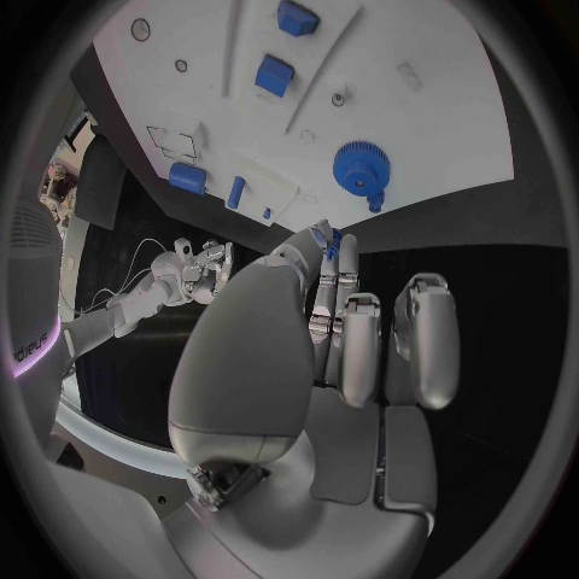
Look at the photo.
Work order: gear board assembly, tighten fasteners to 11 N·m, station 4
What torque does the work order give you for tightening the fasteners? 11 N·m
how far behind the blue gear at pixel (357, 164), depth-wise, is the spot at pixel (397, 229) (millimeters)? 101 millimeters
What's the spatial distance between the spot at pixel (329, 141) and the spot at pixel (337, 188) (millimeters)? 66 millimeters
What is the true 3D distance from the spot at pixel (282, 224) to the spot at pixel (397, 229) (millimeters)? 234 millimeters
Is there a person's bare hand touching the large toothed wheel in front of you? No, nobody's bare hand is touching the large toothed wheel.
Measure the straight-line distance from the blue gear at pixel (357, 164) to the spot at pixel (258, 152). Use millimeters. 117 millimeters
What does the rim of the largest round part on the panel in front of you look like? Its rim is lined with small, evenly spaced teeth.
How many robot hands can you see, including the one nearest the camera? Two robot hands
